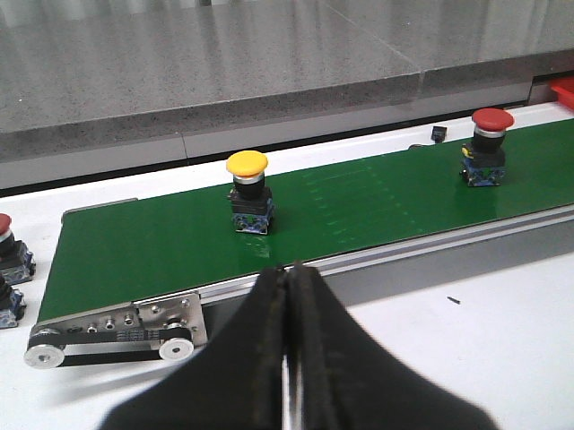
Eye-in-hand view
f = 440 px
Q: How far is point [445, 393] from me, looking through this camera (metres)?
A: 0.063
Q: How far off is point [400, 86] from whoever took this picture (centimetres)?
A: 67.7
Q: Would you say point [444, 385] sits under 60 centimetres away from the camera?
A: Yes.
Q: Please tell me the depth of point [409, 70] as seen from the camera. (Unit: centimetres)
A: 68.0
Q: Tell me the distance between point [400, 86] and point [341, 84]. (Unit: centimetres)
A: 9.7
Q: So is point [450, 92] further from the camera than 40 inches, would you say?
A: No.
